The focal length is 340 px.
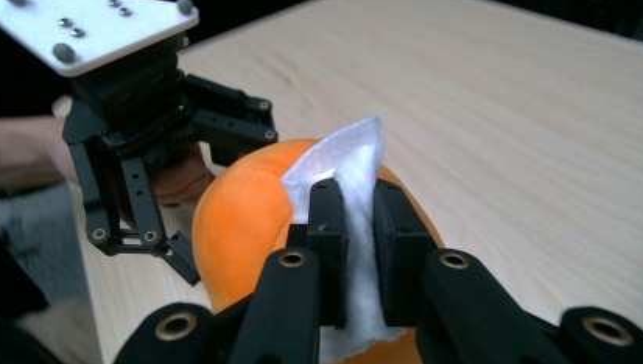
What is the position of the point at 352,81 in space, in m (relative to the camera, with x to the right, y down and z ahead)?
(0.037, -0.119, 0.401)

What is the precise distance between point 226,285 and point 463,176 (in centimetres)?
23.7

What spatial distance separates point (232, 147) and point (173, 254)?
0.230ft

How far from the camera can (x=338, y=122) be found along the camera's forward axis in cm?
35.3

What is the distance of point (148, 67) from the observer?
15.5 cm

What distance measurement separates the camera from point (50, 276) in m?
1.065

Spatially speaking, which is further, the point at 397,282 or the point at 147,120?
the point at 147,120

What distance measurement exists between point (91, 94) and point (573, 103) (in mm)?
395

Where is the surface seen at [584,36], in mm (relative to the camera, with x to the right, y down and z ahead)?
(318, -176, 408)

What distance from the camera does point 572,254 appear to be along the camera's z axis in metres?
0.228

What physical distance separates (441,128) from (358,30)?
243 millimetres

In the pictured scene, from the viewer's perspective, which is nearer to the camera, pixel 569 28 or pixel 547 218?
pixel 547 218

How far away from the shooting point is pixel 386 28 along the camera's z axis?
0.482 meters

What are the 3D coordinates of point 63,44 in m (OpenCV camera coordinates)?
(-0.099, -0.053, 0.128)

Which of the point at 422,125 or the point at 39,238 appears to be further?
the point at 39,238

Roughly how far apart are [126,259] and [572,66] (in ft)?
1.583

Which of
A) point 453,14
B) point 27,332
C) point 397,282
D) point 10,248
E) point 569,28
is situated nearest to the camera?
point 397,282

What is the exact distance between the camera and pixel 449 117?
0.338 metres

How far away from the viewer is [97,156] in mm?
177

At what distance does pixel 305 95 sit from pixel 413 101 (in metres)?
0.121

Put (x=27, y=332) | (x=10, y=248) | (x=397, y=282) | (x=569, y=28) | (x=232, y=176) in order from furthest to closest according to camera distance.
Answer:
(x=10, y=248) → (x=569, y=28) → (x=27, y=332) → (x=232, y=176) → (x=397, y=282)

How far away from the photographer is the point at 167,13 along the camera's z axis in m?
0.151

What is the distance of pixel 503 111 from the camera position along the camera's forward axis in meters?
0.334
